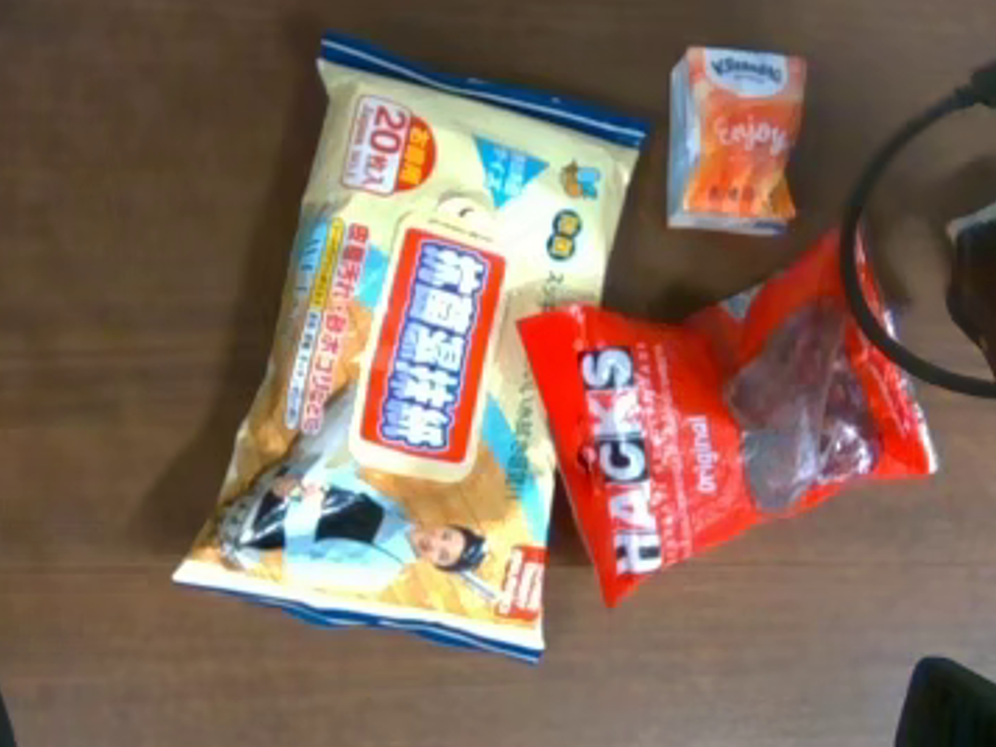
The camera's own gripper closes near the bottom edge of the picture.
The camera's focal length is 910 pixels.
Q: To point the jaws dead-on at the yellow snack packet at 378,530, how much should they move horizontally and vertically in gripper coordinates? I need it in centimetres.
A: left by 3.0 / down by 11.2
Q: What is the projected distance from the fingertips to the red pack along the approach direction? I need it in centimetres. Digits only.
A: 23.9
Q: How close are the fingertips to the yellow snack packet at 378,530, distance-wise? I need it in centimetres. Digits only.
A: 22.9
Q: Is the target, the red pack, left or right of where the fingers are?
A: right
